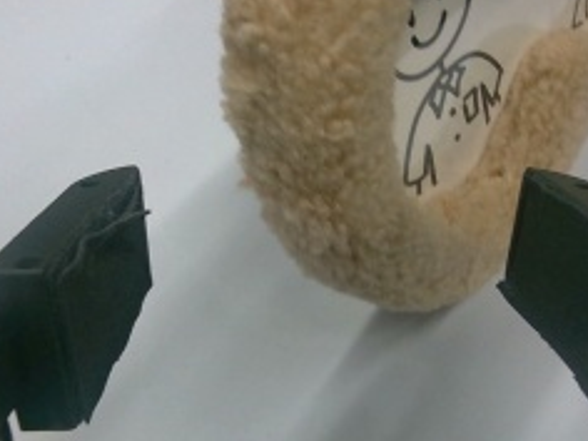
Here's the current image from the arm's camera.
Operator: Tell me how far into the scene pixel (549,404) sits, measured from the camera.
Options: 7.4 centimeters | 28.1 centimeters | 54.7 centimeters | 14.5 centimeters
Robot: 14.5 centimeters
Operator: Which one's nearer, pixel (551,205) or pixel (504,360)?
Options: pixel (551,205) | pixel (504,360)
Robot: pixel (551,205)
Operator: What's the 3D distance pixel (549,404) to pixel (586,260)?
Options: 4.7 centimeters | 7.5 centimeters
Robot: 7.5 centimeters
Operator: Depth to pixel (574,53), please.
Options: 8.5 centimeters | 4.3 centimeters | 32.8 centimeters | 16.7 centimeters
Robot: 16.7 centimeters
